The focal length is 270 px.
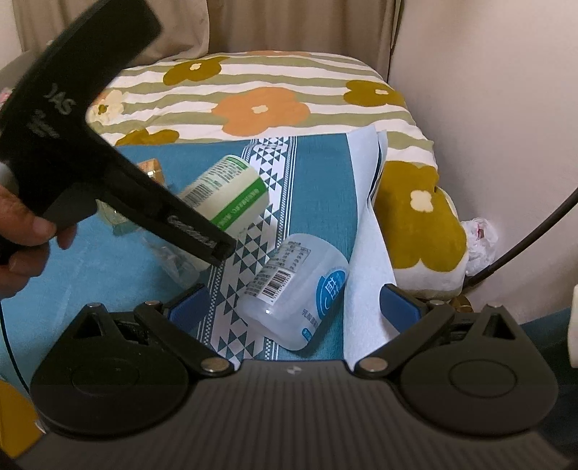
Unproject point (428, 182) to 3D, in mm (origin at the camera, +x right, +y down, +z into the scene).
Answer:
(261, -83, 471)

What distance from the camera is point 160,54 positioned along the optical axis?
1.09m

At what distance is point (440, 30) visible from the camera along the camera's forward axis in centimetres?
63.2

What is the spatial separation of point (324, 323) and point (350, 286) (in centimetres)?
4.2

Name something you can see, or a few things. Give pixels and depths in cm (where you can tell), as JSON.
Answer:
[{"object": "flowered striped cover", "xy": [260, 94], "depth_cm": 78.6}, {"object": "wall", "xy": [488, 109], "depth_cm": 52.7}, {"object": "black cable", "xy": [524, 246]}]

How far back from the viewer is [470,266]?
0.54m

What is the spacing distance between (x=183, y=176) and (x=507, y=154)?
0.69 metres

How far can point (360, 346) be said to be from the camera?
16.3 centimetres

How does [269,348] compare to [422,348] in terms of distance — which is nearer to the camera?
[422,348]

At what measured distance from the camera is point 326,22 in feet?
3.41

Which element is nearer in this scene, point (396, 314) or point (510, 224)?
point (396, 314)

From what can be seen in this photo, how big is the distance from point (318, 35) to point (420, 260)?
122.2 centimetres

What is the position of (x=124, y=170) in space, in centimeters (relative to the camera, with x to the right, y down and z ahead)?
(-7.8, -2.5, 10.5)

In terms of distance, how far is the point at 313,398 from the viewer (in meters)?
0.05

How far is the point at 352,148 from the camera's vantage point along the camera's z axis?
35.2 centimetres

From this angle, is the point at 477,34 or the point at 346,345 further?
the point at 477,34

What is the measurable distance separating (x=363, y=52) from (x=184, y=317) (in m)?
1.46

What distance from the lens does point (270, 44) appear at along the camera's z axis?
114.4 centimetres
